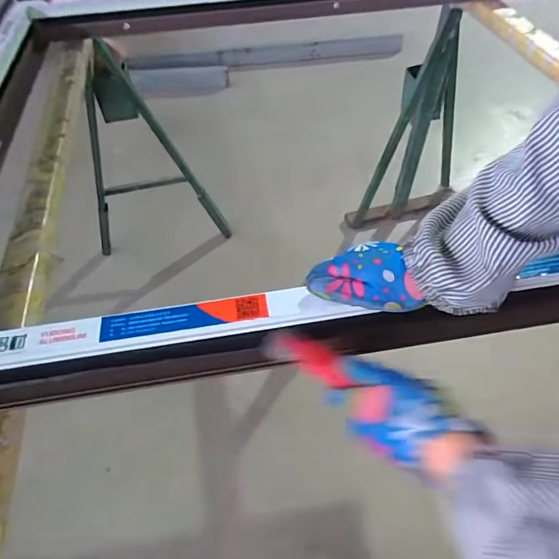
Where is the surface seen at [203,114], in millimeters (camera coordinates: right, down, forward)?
(-470, -1025, 2632)

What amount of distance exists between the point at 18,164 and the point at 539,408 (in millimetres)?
1432

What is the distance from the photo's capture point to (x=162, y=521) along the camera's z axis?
3.723ft

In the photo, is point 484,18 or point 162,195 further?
point 162,195

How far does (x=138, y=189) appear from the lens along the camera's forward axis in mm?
1557

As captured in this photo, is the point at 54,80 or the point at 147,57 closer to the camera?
the point at 54,80

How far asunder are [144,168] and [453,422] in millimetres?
1435

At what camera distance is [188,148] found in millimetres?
2749

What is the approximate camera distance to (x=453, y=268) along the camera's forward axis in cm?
34.4

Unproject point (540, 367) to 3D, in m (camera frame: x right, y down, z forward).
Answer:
(0.784, 0.263, 1.269)

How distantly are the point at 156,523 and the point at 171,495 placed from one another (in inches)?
2.88

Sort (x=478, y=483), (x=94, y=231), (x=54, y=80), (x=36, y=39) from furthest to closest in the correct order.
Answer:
(x=94, y=231)
(x=36, y=39)
(x=54, y=80)
(x=478, y=483)

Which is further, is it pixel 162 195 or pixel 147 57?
pixel 147 57

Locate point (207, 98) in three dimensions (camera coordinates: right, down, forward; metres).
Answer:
(-0.436, -1.092, 2.556)

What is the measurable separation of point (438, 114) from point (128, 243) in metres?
1.298

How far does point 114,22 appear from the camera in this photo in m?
0.929

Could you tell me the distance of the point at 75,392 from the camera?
0.422m

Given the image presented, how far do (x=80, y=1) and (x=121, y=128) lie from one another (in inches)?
17.89

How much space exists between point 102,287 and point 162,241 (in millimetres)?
309

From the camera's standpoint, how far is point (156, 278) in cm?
157.9

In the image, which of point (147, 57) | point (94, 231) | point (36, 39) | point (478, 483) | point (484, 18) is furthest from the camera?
point (147, 57)

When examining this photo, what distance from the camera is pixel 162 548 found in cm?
110.6

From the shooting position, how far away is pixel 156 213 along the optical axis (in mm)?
1671
